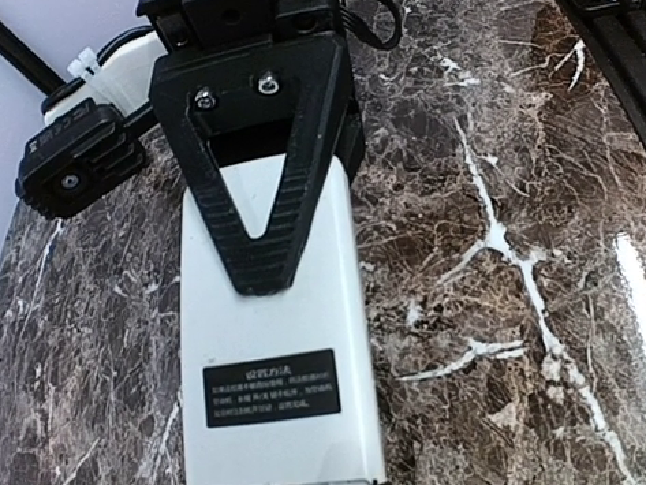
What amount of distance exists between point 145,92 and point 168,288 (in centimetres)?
21.5

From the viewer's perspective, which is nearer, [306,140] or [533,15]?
[306,140]

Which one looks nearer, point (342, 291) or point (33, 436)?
point (342, 291)

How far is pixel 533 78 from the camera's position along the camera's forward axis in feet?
1.003

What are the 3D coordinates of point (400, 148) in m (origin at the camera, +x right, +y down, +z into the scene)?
(0.055, -0.067, 0.326)

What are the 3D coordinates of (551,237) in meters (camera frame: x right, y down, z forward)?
(0.132, -0.004, 0.250)

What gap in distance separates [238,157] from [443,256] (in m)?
0.164

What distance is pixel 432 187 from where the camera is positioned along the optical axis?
0.300 metres

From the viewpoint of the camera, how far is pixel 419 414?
0.777 ft

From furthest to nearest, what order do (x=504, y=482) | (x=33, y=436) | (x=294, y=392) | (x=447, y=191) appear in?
(x=33, y=436)
(x=447, y=191)
(x=504, y=482)
(x=294, y=392)

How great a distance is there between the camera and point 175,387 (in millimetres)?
312

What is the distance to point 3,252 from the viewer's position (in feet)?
1.753

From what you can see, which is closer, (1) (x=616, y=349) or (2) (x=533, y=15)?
(1) (x=616, y=349)

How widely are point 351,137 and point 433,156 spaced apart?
0.163 m

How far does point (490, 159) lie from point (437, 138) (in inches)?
1.70

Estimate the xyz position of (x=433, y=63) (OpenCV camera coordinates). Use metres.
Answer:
(0.089, -0.145, 0.353)

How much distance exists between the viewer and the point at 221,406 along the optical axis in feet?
0.384

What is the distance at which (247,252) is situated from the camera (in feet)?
0.419

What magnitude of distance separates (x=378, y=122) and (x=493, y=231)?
13.0cm

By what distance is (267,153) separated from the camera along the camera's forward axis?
14.8cm

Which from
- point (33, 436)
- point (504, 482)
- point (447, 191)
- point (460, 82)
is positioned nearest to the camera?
point (504, 482)

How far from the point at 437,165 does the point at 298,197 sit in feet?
0.654

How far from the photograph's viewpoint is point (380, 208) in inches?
12.19
